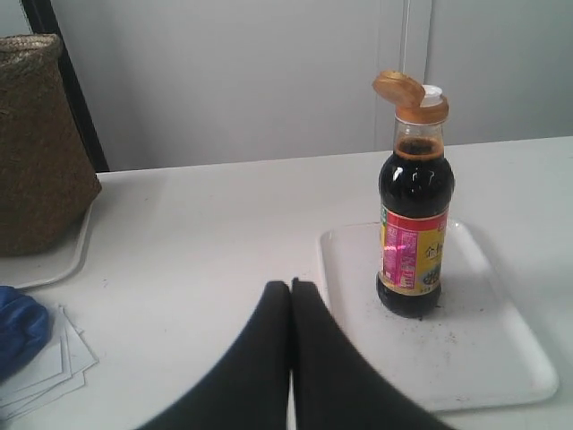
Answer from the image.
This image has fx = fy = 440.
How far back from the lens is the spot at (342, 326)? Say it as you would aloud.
forty-six centimetres
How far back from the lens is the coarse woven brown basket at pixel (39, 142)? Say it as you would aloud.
fifty-five centimetres
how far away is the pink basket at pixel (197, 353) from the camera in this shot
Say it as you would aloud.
can't see any pink basket
